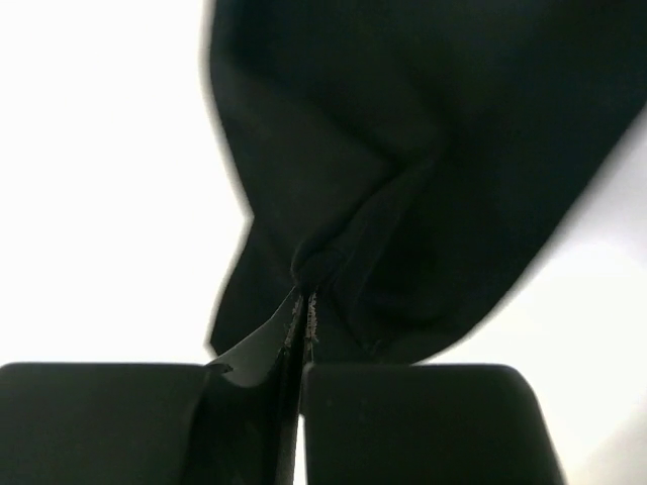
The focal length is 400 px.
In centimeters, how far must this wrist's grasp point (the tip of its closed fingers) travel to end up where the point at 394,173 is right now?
9.4

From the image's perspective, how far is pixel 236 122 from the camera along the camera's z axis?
0.242m

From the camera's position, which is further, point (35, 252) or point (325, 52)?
point (35, 252)

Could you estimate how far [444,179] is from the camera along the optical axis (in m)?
0.209

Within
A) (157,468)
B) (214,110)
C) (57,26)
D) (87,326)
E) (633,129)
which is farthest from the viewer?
(87,326)

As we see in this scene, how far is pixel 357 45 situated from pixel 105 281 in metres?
0.286

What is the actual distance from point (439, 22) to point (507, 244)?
4.65 inches

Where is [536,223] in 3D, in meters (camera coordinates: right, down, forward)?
(0.110, -0.012, 0.205)

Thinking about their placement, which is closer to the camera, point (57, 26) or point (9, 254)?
point (57, 26)

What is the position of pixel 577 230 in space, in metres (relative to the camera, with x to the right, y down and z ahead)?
(0.129, -0.008, 0.200)

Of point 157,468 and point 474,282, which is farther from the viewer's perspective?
point 474,282

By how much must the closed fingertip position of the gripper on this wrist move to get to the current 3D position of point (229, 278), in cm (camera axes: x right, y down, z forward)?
(-5.9, 0.6, 12.8)

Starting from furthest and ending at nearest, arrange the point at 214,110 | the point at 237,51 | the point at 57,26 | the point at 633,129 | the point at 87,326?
1. the point at 87,326
2. the point at 57,26
3. the point at 214,110
4. the point at 237,51
5. the point at 633,129

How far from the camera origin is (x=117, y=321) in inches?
13.93

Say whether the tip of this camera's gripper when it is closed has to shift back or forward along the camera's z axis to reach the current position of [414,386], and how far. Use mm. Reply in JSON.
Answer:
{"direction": "back", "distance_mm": 117}

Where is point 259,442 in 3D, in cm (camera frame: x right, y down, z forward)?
(-0.9, 2.8, 5.7)

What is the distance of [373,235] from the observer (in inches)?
8.36

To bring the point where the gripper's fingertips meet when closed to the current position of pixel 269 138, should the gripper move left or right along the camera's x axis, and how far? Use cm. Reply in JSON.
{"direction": "left", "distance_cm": 2.6}

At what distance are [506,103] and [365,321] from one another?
0.439ft

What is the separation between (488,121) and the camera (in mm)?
198

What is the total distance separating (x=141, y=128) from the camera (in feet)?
0.952

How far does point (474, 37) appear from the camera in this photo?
7.51 inches

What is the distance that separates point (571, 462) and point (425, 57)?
0.244m

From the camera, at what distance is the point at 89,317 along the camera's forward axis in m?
0.368

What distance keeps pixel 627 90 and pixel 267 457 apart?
0.213 metres

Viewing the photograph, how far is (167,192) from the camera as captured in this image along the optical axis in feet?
0.968

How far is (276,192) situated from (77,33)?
207 mm
